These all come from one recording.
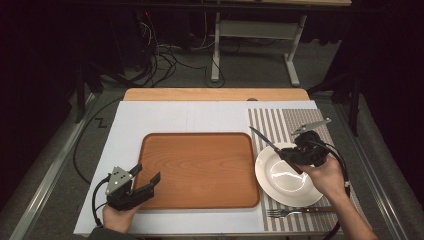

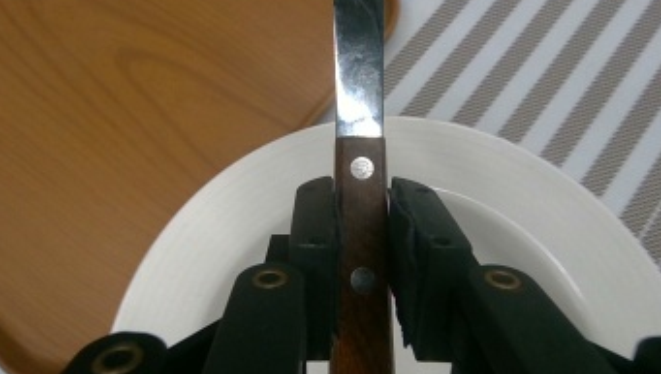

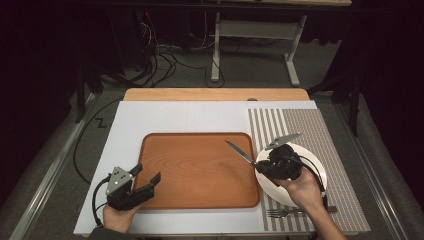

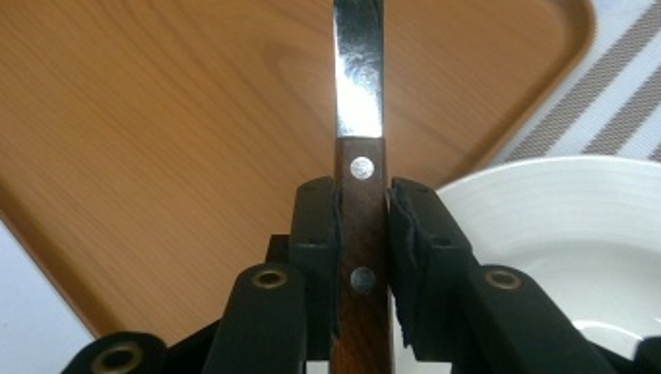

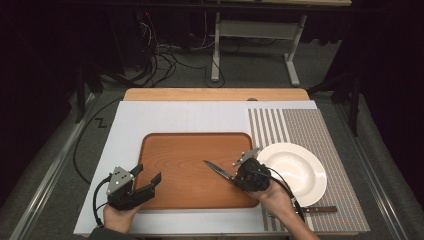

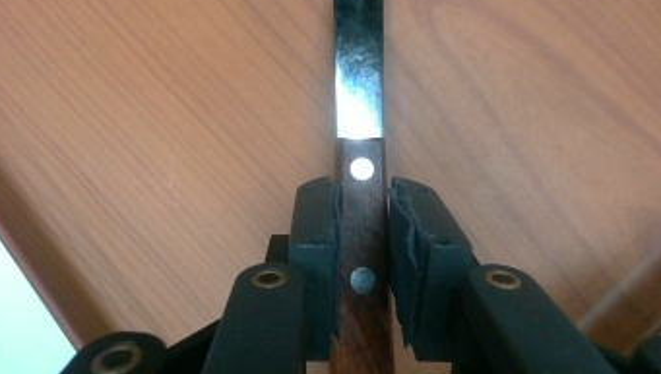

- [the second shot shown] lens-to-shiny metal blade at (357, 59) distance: 10.1 centimeters
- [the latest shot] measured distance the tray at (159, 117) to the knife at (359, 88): 6.6 centimeters
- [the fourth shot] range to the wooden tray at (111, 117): 20.6 centimeters
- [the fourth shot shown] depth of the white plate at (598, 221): 15.2 centimeters
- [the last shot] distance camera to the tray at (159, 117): 13.0 centimeters
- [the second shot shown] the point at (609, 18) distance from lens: 22.9 centimeters
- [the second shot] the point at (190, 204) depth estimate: 17.0 centimeters
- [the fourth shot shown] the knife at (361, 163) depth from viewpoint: 9.7 centimeters
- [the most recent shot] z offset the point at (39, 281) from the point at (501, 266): 4.2 centimeters
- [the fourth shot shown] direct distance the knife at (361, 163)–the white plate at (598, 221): 10.7 centimeters
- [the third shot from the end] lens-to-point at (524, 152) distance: 19.1 centimeters
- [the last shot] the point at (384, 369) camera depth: 8.6 centimeters
